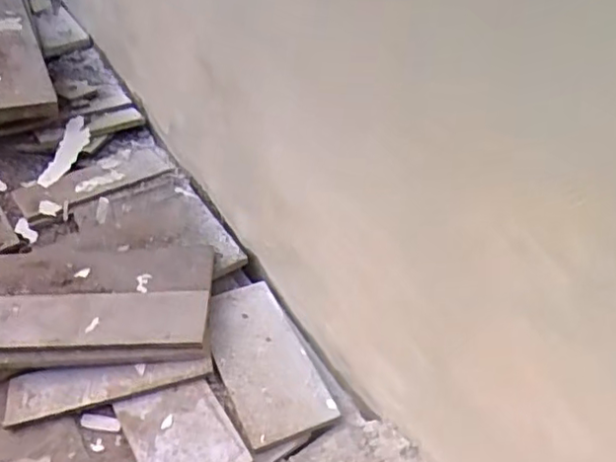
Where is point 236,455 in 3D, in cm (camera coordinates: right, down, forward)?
(-6.2, 19.5, 56.0)

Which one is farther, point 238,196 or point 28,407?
point 238,196

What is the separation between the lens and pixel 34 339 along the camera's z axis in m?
0.638

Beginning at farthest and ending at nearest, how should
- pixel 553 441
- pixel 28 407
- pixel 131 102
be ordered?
pixel 131 102, pixel 28 407, pixel 553 441

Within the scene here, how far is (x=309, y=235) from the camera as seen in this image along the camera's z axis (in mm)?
634

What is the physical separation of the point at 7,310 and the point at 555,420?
0.534 m

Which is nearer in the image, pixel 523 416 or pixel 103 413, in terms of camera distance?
pixel 523 416

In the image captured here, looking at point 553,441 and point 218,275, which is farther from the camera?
point 218,275

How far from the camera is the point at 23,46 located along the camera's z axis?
3.562ft

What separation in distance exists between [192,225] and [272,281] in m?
0.130

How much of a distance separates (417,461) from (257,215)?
317 mm

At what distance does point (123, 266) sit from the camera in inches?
28.53

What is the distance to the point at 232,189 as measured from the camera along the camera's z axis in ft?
2.525

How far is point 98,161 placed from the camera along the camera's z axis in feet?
3.011

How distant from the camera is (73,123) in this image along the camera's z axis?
3.158 ft

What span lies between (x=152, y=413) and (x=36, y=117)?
1.736ft

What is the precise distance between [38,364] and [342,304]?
30.7 cm

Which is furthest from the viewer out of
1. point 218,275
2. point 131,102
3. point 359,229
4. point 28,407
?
point 131,102

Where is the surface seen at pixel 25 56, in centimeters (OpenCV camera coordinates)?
(-46.9, -28.9, 105.2)

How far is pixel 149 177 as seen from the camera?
0.882 meters

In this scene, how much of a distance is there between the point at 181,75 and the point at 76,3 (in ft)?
1.756

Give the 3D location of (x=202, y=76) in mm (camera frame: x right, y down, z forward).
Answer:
(-124, -182, 751)

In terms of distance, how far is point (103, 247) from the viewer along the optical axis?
0.751 m
